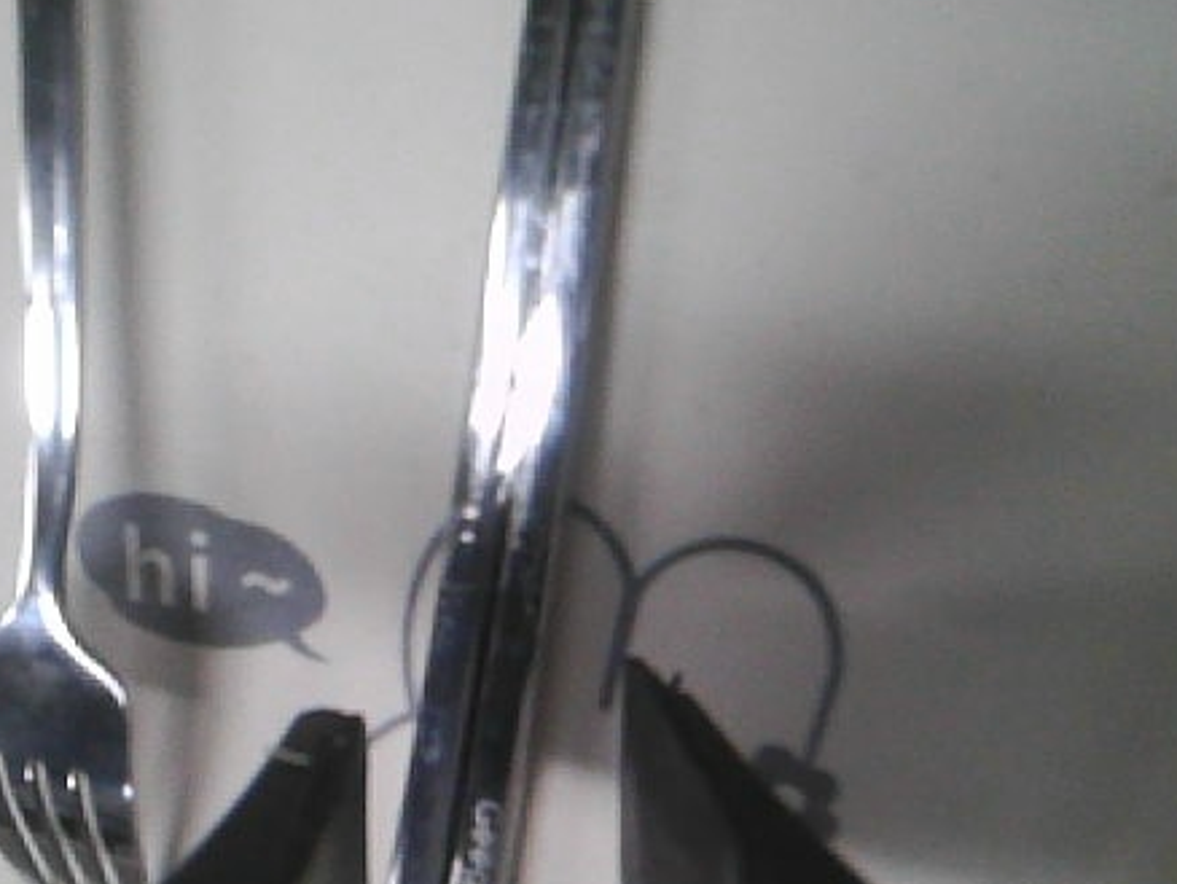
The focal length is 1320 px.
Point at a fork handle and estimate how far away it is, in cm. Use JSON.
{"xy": [57, 111], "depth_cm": 14.3}
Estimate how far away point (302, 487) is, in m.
0.150
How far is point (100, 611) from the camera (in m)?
0.162
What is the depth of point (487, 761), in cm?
14.9
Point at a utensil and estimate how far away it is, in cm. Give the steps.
Position in the image: (552, 218)
Edge pixels: (465, 419), (573, 436)
Span in the image = sqrt((573 - 465)^2 + (436 - 419)^2) = 109 px
Real span: about 1.2 cm
Depth = focal length * real span / span in the image = 1320 * 1.2 / 109 = 14.5 cm
